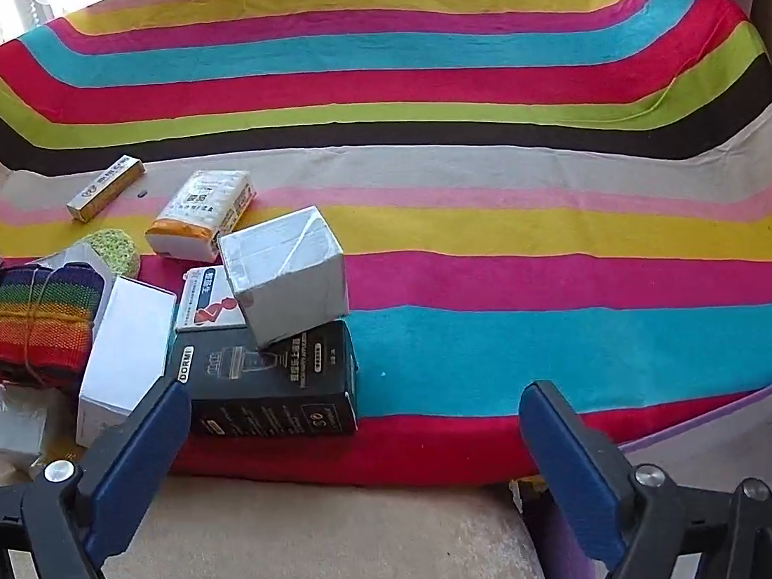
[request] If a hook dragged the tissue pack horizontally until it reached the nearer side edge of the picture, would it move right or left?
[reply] left
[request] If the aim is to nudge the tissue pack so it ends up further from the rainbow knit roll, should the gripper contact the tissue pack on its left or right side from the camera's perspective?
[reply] left
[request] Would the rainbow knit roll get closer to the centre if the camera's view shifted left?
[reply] yes
